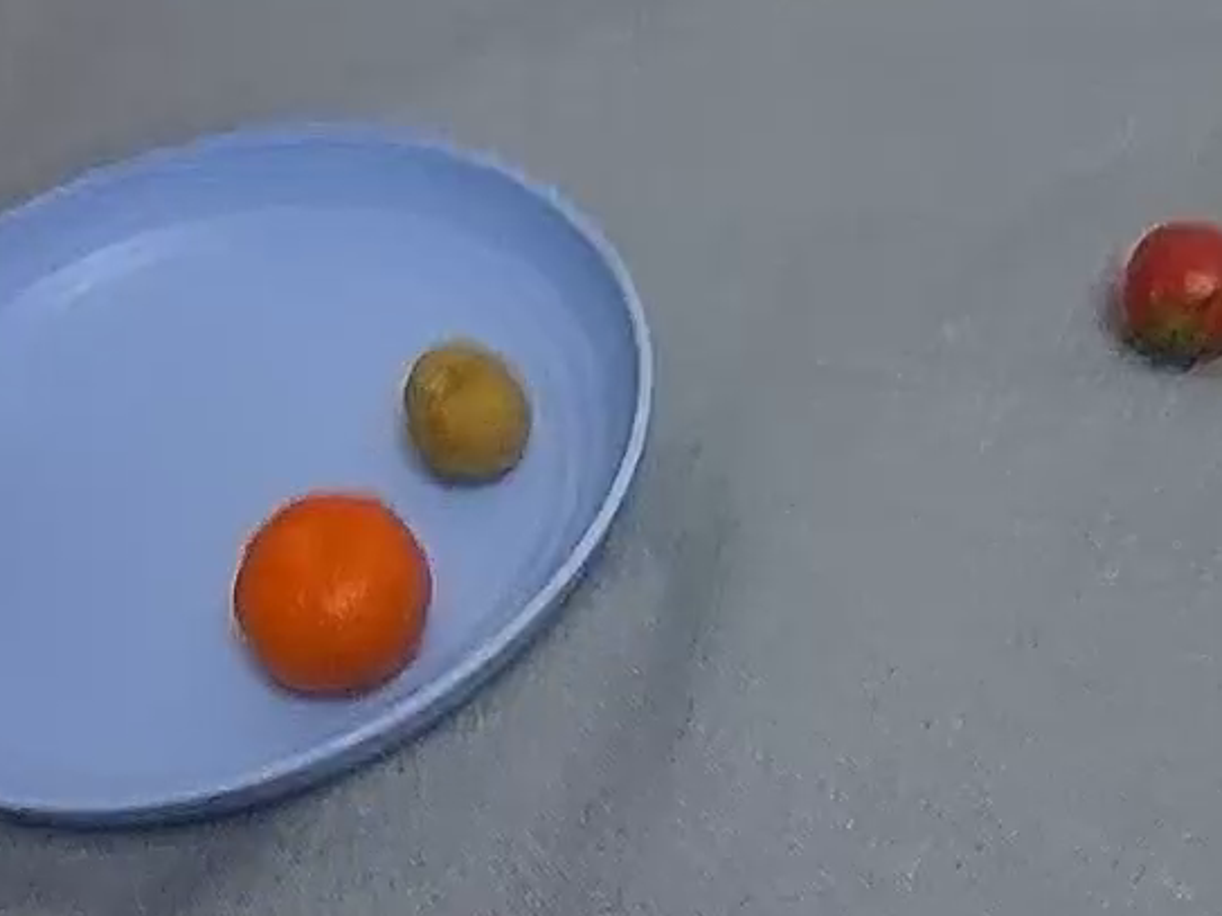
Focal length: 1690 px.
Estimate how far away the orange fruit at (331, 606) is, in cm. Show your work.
Actual size ≈ 3.7 cm
Endpoints: (331, 494), (331, 694)
Size in pixels = 694 - 494 = 200 px
Distance from the camera = focal length · actual size / size in pixels = 1690 · 3.7 / 200 = 31.3 cm
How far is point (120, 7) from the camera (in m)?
0.481
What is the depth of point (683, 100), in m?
0.432
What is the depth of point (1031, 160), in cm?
41.1
